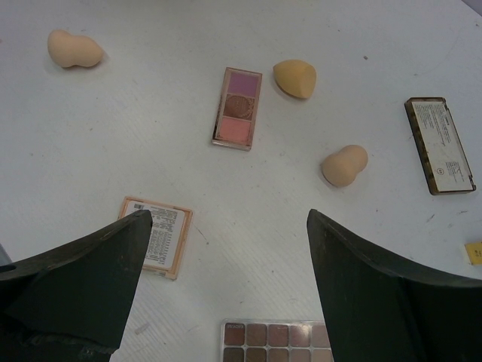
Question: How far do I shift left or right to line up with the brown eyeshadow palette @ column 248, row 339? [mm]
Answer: Right 14 millimetres.

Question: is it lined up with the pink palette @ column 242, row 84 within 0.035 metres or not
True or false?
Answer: False.

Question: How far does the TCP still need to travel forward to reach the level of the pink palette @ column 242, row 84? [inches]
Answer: ~9.6 inches.

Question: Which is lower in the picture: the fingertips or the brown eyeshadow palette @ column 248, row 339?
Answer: The brown eyeshadow palette @ column 248, row 339.

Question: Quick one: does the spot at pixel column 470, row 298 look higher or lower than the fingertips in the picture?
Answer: Lower.

